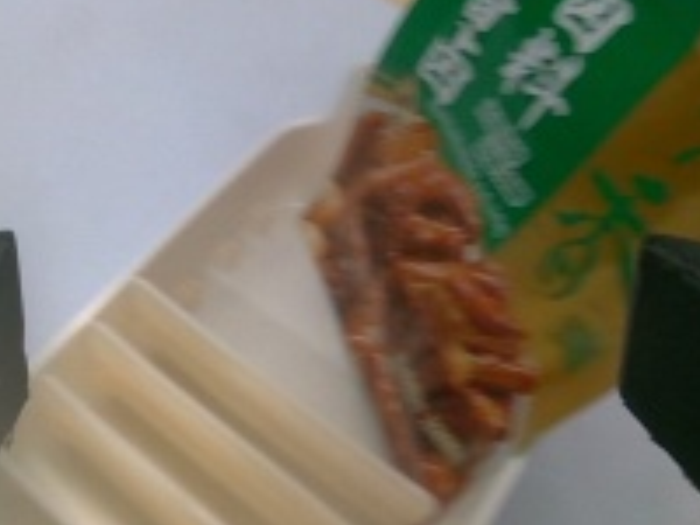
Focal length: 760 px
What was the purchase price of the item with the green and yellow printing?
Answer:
The photo cannot tell.
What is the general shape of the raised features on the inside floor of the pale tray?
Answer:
Long, parallel, straight ridges.
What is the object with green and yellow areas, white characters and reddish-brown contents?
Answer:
It is a packet that appears to contain spices or dried food.
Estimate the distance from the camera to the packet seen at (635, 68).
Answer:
Approximately 20.6 centimetres.
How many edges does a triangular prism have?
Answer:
Nine edges.
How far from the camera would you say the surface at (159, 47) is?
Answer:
Approximately 39.9 centimetres.
